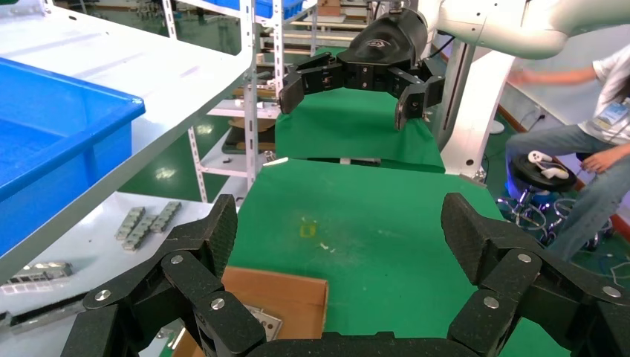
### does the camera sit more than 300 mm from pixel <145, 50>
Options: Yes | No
Yes

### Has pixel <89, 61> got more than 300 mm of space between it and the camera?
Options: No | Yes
Yes

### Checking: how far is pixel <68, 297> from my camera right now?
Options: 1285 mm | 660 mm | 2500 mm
660 mm

